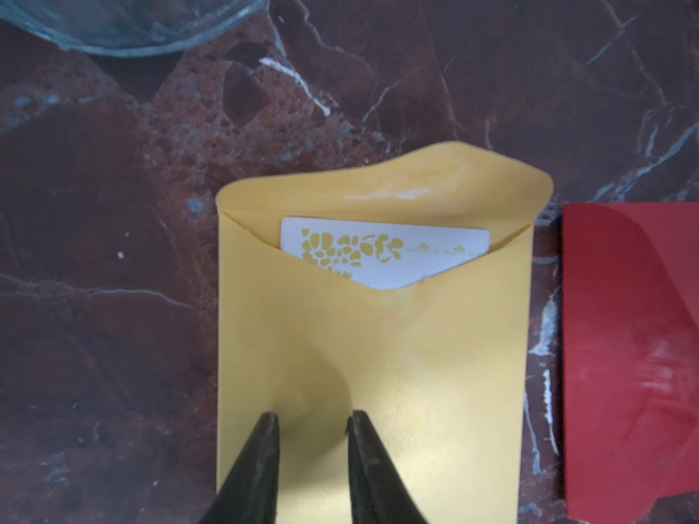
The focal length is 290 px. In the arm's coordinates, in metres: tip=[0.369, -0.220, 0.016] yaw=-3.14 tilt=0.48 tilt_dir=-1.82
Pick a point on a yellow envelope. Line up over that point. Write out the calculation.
Yellow envelope: at (373, 363)
Going straight down, the gripper lands at: (312, 421)
Offset right in the image ≈ 0.021 m
Offset up in the image ≈ 0.018 m
Image right, in the arm's axes = (cos(yaw), sin(yaw)) = (cos(-3.14), sin(-3.14)) = (-1.000, -0.002)
Image up, in the arm's axes = (-sin(yaw), cos(yaw)) = (0.002, -1.000)
Move = offset right × image right + offset up × image up = 0.021 × (-1.000, -0.002) + 0.018 × (0.002, -1.000) = (-0.021, -0.018) m
Target = tip + move = (0.369, -0.220) + (-0.021, -0.018) = (0.348, -0.238) m
Distance to move = √((-0.021)² + (-0.018)²) = 0.028 m
Already lined up (within 0.02 m)? 0.028 ≥ 0.02, so no
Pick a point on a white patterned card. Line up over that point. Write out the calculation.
White patterned card: at (385, 254)
Going straight down, the gripper lands at: (312, 421)
Offset right in the image ≈ 0.025 m
Offset up in the image ≈ 0.053 m
Image right, in the arm's axes = (cos(yaw), sin(yaw)) = (cos(-3.14), sin(-3.14)) = (-1.000, -0.002)
Image up, in the arm's axes = (-sin(yaw), cos(yaw)) = (0.002, -1.000)
Move = offset right × image right + offset up × image up = 0.025 × (-1.000, -0.002) + 0.053 × (0.002, -1.000) = (-0.025, -0.053) m
Target = tip + move = (0.369, -0.220) + (-0.025, -0.053) = (0.344, -0.273) m
Distance to move = √((-0.025)² + (-0.053)²) = 0.059 m
Already lined up (within 0.02 m)? 0.059 ≥ 0.02, so no
